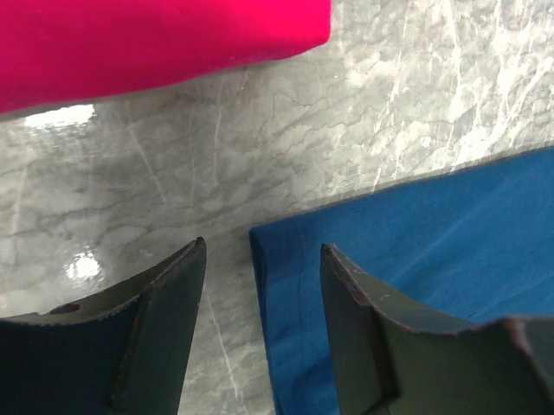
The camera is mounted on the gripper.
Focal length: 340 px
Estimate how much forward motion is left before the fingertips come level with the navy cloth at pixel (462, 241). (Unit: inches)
1.7 in in the pointing direction.
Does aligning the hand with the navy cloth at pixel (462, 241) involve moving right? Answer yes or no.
yes
